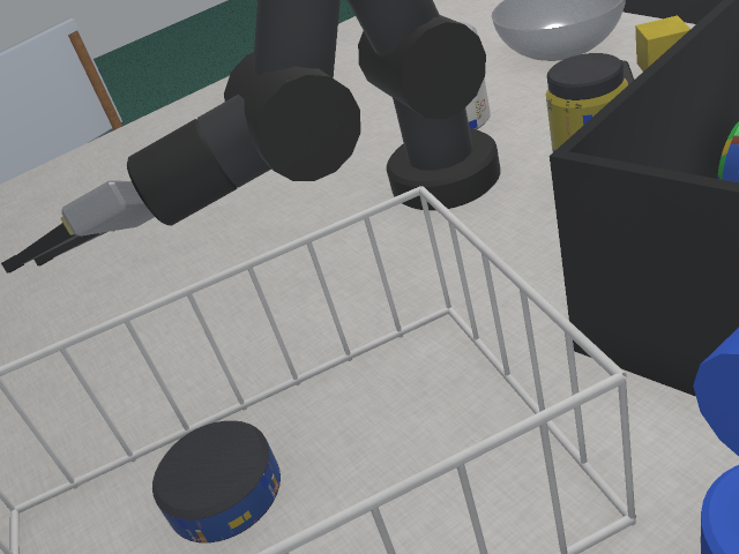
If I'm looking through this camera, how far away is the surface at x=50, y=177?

Roughly 110.6 cm

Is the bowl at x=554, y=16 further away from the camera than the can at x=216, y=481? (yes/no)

Yes

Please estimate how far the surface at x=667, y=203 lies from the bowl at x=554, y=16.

Roughly 69.6 cm

